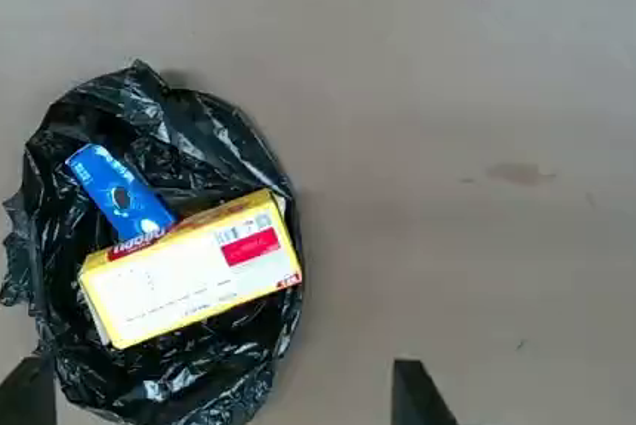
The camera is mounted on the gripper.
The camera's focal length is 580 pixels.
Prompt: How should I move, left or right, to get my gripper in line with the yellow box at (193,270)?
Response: left

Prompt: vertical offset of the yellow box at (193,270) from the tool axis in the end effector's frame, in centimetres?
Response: down by 8.6 cm

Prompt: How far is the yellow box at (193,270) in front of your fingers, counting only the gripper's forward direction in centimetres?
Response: around 39.1 cm

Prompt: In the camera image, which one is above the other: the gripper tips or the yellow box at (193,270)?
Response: the yellow box at (193,270)

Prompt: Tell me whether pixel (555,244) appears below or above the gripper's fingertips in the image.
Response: above

